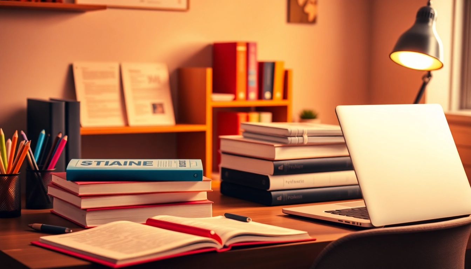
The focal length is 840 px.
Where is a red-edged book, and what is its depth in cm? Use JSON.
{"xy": [122, 198], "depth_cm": 125.0}
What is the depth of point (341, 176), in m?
1.536
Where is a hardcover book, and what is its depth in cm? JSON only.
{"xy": [127, 186], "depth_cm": 125.2}
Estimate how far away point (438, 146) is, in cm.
134.3
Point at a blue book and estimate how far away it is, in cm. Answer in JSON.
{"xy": [135, 170], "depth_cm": 126.4}
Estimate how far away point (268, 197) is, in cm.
146.1
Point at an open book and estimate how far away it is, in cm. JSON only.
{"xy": [165, 239], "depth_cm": 109.9}
